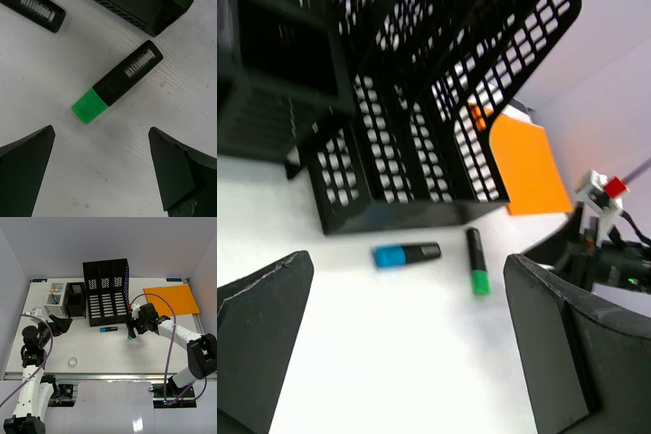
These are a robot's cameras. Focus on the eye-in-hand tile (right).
How far back from the lens is the green highlighter at [477, 263]?
[A] 101 cm
[B] 52 cm
=> B
How far back from the lens is the blue highlighter at [406, 256]?
[A] 65 cm
[B] 42 cm
=> B
How far back from the lens is the spot at pixel [563, 276]?
[A] 91 cm
[B] 41 cm
=> B
How far back from the lens is the spot at pixel [622, 100]?
[A] 143 cm
[B] 86 cm
=> B
How far back from the lens is the spot at pixel [261, 210]?
[A] 33 cm
[B] 59 cm
[C] 18 cm
=> A
How far back from the lens is the spot at pixel [235, 365]?
[A] 9 cm
[B] 2 cm
[C] 4 cm
=> A
Depth to the spot at pixel [231, 407], please.
[A] 24 cm
[B] 9 cm
[C] 14 cm
[D] 5 cm
=> B
camera to the spot at pixel [254, 278] distance pls
[A] 11 cm
[B] 8 cm
=> A
